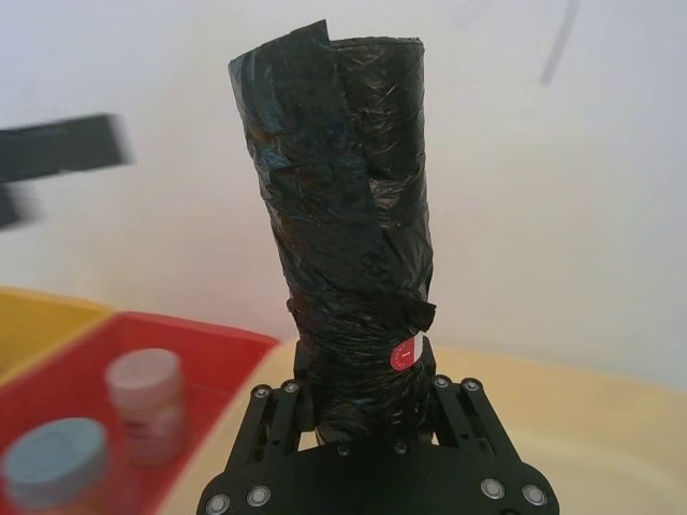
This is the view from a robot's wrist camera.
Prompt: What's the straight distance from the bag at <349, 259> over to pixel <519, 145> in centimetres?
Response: 32.4cm

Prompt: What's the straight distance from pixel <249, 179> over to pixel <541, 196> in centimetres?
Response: 28.0cm

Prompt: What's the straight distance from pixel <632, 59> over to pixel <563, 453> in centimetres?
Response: 33.9cm

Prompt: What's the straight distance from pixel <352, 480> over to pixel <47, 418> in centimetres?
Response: 35.7cm

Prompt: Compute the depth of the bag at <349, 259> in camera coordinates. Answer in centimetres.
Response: 11.0cm

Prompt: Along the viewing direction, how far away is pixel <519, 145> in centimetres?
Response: 37.6cm

